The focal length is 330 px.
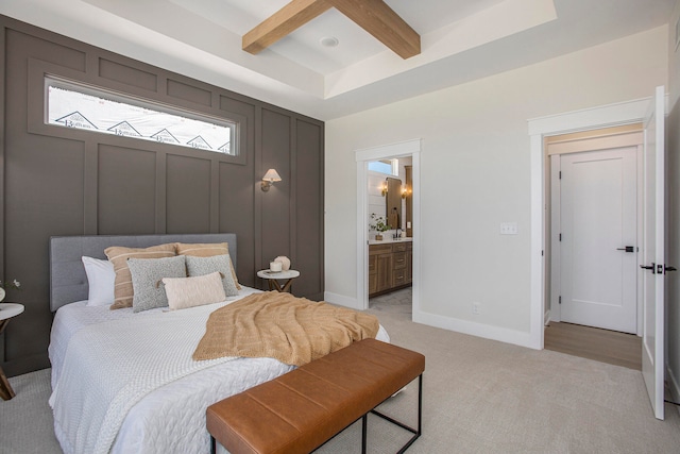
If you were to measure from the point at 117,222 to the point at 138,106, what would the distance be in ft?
3.80

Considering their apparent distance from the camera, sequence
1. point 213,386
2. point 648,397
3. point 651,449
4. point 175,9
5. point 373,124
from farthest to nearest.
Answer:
point 373,124
point 175,9
point 648,397
point 651,449
point 213,386

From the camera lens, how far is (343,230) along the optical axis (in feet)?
15.9

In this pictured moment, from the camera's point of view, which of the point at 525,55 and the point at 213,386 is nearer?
the point at 213,386

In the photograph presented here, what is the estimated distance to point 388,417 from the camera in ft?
6.68

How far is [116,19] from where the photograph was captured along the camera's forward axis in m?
2.52

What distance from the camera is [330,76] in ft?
13.4

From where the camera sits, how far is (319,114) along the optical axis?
4.72m

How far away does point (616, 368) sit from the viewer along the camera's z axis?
273cm

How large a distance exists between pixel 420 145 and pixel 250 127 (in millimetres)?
2097

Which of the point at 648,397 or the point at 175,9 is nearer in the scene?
the point at 648,397

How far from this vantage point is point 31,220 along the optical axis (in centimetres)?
262

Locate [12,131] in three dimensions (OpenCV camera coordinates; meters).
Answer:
(-2.52, -0.74, 2.53)

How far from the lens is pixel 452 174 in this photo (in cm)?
376

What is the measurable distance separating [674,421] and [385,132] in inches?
145

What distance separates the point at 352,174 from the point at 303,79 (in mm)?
1446

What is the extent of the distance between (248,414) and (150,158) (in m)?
2.84

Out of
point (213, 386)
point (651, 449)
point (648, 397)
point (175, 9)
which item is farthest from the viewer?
point (175, 9)

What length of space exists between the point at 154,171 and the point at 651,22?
443 cm

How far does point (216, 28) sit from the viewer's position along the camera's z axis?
10.0ft

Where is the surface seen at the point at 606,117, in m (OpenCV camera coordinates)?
(2.29, -0.94, 2.83)

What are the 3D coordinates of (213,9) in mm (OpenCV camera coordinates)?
(-1099, -1884, 2846)

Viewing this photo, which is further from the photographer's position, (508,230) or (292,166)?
(292,166)
